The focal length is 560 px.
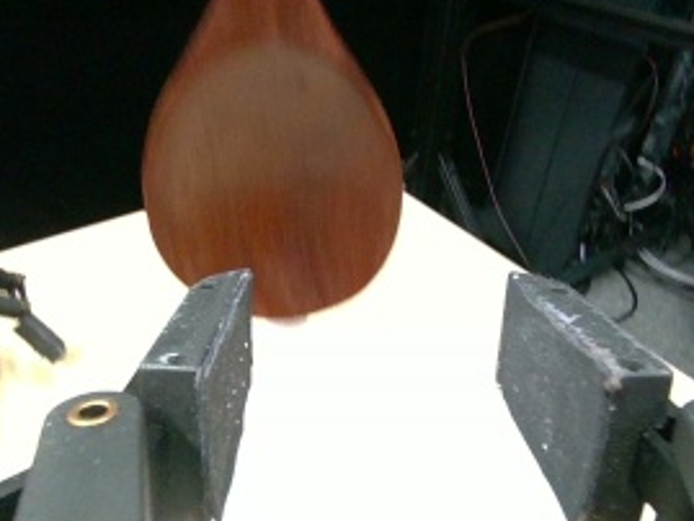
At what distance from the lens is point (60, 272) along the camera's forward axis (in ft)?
1.704

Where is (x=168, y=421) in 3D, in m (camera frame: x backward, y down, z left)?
(-0.068, 0.020, 0.022)

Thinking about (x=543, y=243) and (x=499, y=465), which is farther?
(x=543, y=243)

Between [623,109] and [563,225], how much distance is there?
0.933 feet

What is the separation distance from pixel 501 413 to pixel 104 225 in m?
0.433

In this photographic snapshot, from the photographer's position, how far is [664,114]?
1.402 metres

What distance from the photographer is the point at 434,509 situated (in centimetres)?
34.0

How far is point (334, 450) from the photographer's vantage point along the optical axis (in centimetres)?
36.9

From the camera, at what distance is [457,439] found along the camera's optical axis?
0.387 m

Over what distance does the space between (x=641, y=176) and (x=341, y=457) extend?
1.353m

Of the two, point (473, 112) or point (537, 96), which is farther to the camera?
point (473, 112)

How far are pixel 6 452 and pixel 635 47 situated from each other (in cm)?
117.7

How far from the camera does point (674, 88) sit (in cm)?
137.6

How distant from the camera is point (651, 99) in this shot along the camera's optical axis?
1355 millimetres

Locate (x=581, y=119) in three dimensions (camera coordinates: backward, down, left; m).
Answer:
(-1.206, -0.296, -0.492)

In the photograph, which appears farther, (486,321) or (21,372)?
(486,321)

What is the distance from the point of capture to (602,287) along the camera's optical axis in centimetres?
148.0
